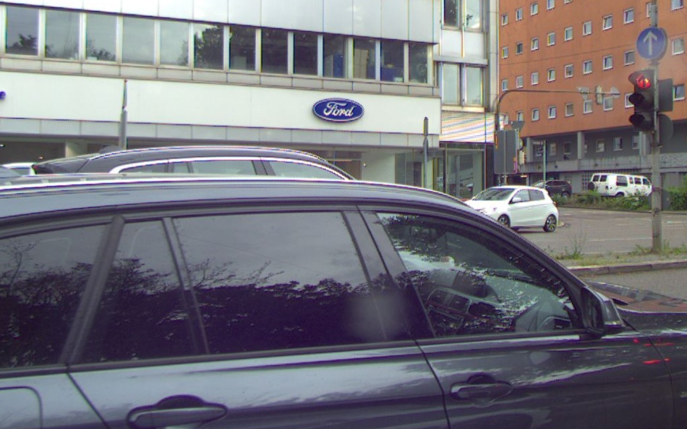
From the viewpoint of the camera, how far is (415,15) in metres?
28.4

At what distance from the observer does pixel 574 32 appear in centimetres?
7503

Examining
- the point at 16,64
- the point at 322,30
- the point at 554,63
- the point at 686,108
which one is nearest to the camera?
the point at 16,64

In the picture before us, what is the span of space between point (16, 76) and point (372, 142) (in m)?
13.3

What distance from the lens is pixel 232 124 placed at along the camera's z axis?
83.5ft

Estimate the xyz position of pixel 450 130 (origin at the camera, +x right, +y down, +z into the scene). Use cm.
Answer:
(490, -373, 3292)

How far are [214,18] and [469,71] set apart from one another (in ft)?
48.4

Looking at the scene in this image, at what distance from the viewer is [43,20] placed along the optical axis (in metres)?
24.7

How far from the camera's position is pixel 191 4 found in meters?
24.6

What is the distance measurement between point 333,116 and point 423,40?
16.9 ft

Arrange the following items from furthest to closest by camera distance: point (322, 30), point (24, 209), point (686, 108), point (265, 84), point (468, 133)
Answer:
point (686, 108) > point (468, 133) > point (322, 30) > point (265, 84) > point (24, 209)

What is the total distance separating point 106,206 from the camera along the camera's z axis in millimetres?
1875

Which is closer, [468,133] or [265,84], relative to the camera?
[265,84]

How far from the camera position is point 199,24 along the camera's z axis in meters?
27.7

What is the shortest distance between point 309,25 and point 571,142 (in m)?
60.4

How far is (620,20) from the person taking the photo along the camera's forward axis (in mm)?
69190

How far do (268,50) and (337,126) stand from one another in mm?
8106

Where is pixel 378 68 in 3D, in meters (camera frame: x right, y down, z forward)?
(1.38, -5.61, 28.26)

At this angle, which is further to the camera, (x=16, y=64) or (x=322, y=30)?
(x=322, y=30)

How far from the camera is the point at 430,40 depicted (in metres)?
33.1

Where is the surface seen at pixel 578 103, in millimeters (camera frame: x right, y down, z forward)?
(24537, -11204, 74931)

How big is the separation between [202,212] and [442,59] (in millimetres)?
33545

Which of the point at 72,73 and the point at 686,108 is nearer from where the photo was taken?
the point at 72,73
